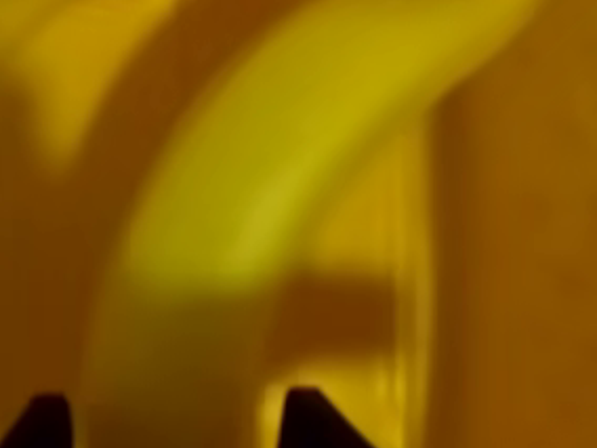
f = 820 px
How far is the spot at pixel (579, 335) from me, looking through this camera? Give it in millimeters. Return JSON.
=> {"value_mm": 153}
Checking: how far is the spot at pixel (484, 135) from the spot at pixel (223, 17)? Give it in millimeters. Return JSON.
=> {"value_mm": 61}
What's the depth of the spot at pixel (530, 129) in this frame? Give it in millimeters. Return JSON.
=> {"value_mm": 159}
